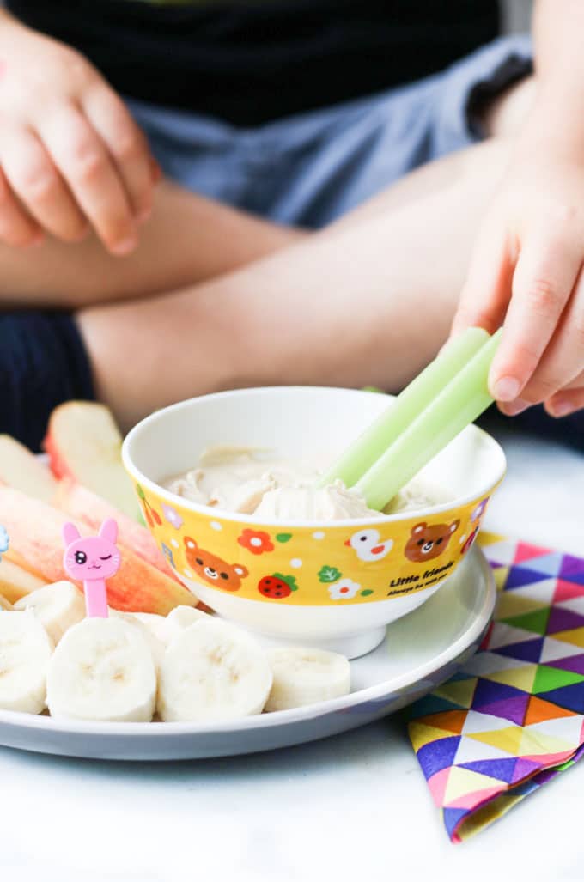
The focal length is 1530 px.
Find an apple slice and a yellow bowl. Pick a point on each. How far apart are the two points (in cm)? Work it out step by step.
Apple slice: pixel (100, 513), depth ≈ 50.1 cm
Yellow bowl: pixel (305, 553), depth ≈ 43.3 cm
Difference in the image plane ≈ 6.7 cm
Depth difference = 50.1 - 43.3 = 6.8 cm
Distance = sqrt(difference in the image plane^2 + depth difference^2) = sqrt(6.7^2 + 6.8^2) = 9.5 cm
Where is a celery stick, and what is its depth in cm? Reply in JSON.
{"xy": [430, 429], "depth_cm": 46.4}
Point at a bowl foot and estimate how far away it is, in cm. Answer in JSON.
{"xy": [327, 644], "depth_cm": 45.8}
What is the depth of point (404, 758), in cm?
43.5
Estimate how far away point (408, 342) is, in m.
0.665
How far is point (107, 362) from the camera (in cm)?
65.3
